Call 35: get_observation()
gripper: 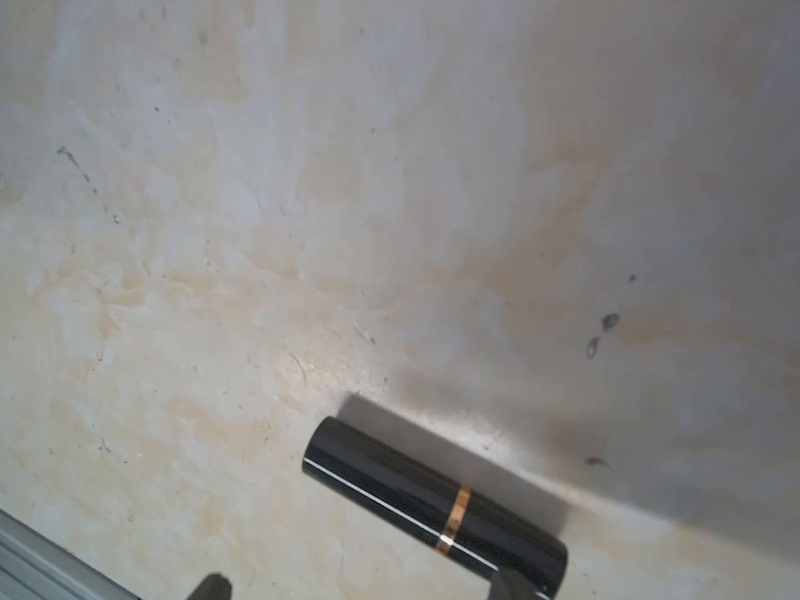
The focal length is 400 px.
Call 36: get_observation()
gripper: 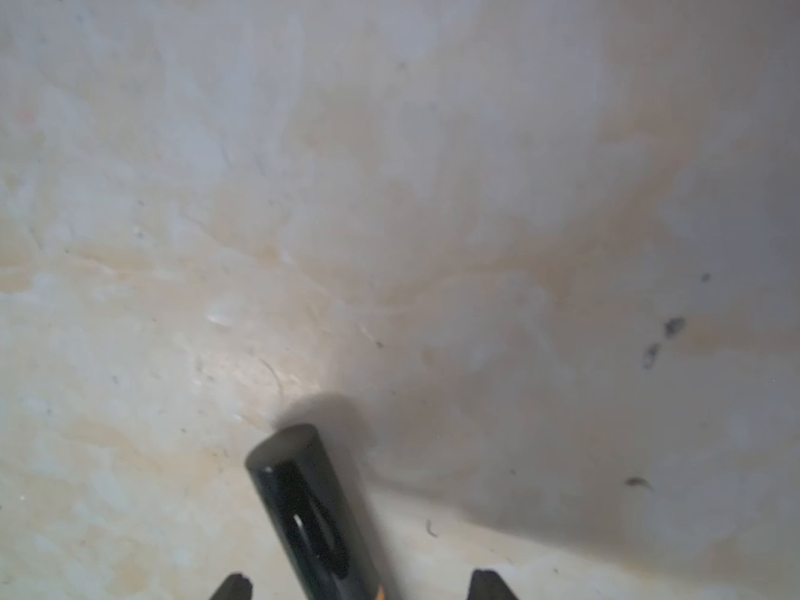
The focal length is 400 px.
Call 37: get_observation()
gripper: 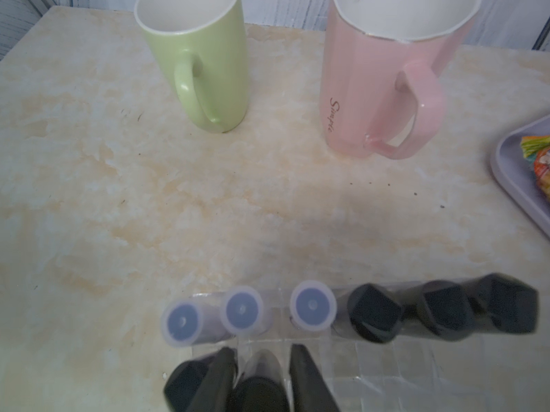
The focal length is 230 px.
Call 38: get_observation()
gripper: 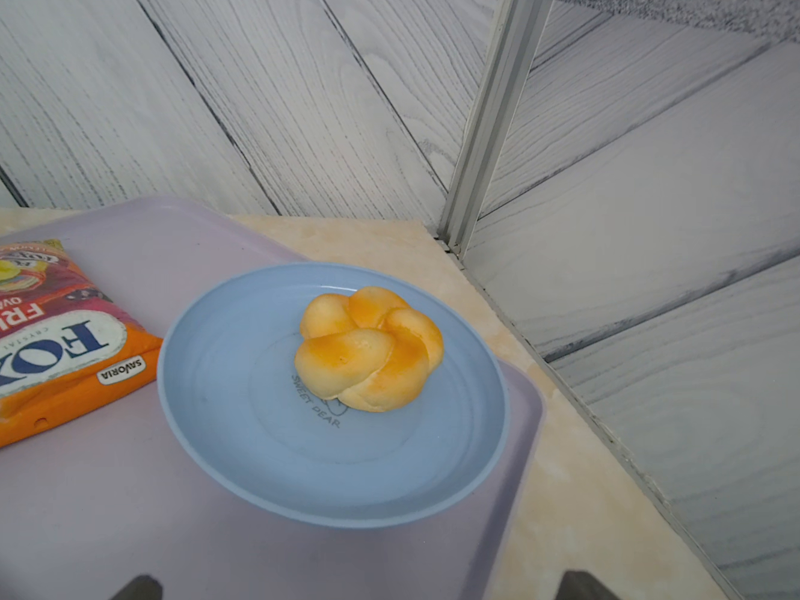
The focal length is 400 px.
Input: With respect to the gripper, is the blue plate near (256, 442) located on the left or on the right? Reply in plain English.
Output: It's left for the blue plate near (256, 442).
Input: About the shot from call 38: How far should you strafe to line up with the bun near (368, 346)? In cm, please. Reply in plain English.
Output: I'd say 0.3 cm to the right.
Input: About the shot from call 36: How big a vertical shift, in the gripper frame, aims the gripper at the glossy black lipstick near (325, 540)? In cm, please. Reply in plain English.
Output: The glossy black lipstick near (325, 540) is 0.5 cm up.
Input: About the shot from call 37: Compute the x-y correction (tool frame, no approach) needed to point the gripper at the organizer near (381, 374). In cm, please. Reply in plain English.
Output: 8.2 cm to the right and 7.4 cm down should do it.
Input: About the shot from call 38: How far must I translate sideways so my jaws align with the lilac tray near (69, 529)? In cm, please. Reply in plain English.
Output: 11.7 cm to the left, roughly.
